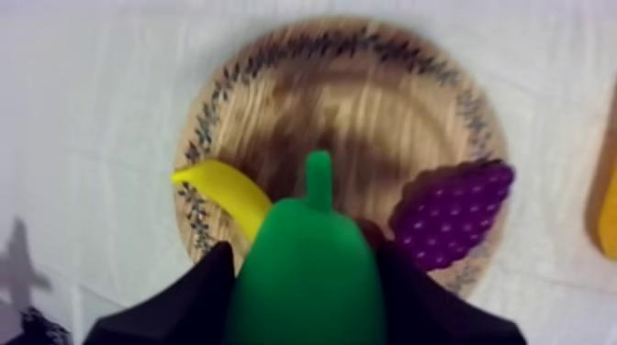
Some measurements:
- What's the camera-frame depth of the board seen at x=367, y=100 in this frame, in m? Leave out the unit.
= 0.30
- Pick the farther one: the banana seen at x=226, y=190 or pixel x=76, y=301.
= pixel x=76, y=301
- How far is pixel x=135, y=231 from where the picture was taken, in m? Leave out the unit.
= 0.34
